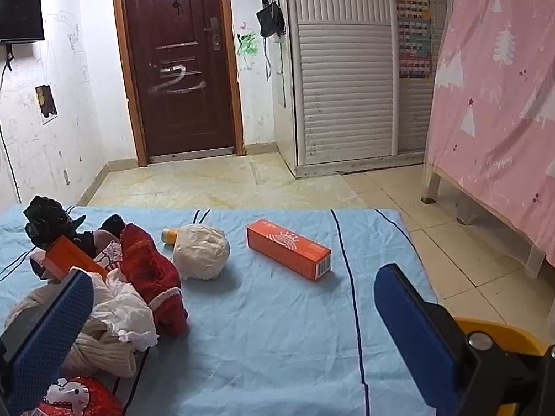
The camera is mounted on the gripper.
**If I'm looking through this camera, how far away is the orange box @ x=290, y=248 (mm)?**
around 304 millimetres

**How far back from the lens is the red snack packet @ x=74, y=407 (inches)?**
around 6.0 inches

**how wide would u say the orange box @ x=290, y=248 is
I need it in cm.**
around 3.4 centimetres

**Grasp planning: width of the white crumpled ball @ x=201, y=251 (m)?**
around 0.049 metres

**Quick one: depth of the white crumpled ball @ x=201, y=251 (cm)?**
around 30.1 centimetres

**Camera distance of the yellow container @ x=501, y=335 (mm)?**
around 288 millimetres

